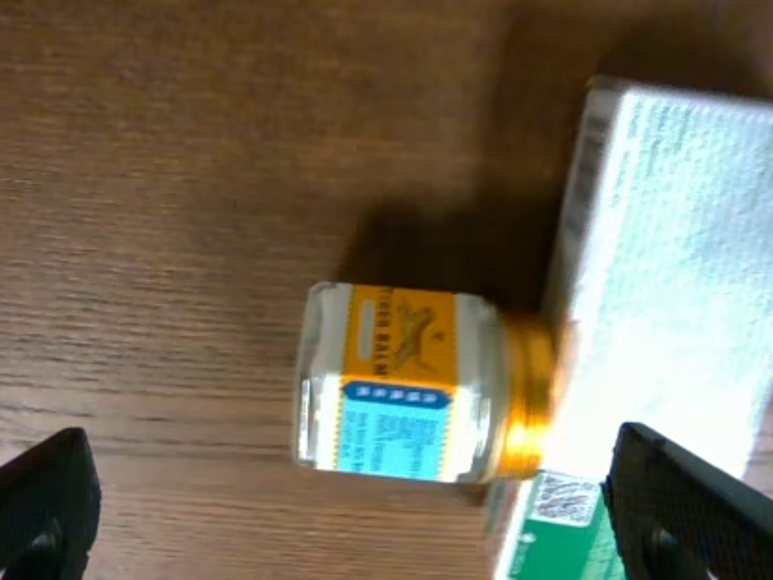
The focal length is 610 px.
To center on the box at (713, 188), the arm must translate right.
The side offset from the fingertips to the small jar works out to 15 mm right.
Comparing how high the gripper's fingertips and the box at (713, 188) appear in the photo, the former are lower.
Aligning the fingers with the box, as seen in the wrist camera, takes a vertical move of 27 mm up.
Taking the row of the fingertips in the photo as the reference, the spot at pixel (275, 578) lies below it.
